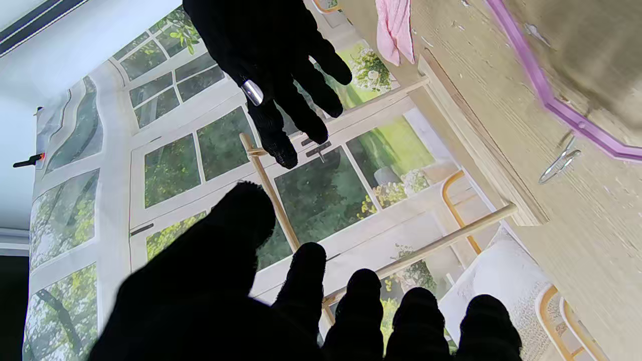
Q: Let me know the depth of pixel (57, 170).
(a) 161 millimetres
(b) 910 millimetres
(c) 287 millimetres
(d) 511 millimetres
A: b
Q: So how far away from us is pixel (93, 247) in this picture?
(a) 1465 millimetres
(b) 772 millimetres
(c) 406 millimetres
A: b
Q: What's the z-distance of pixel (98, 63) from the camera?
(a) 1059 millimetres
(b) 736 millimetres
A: a
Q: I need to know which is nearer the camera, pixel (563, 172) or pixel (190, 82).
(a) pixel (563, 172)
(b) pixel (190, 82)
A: a
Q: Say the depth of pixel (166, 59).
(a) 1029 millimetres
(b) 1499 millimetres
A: a
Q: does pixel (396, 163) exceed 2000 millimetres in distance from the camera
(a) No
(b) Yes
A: a
